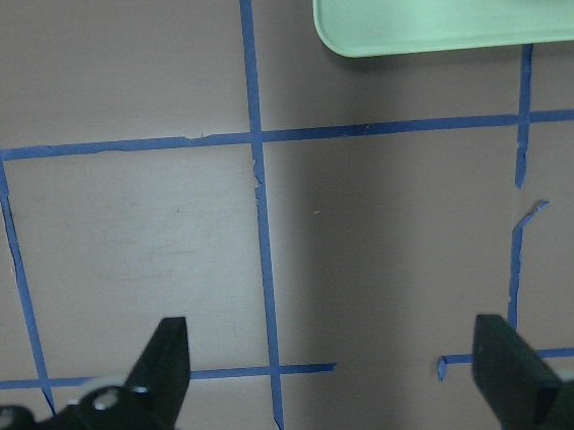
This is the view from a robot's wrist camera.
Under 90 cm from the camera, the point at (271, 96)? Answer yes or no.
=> yes
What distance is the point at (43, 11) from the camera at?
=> about 40.8 cm
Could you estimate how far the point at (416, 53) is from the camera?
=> about 41.0 cm
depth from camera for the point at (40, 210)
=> about 45.1 cm
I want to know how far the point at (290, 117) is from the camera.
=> about 42.6 cm
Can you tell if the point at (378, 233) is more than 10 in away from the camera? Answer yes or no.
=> yes
